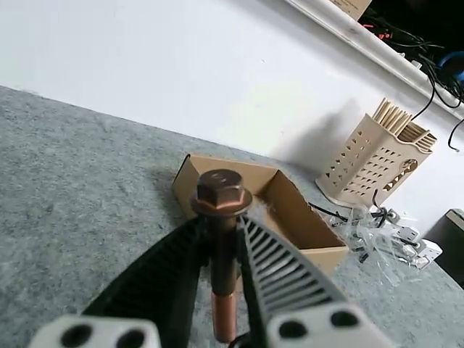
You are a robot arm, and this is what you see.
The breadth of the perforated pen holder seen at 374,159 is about 13 cm.
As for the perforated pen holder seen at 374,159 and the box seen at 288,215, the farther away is the perforated pen holder.
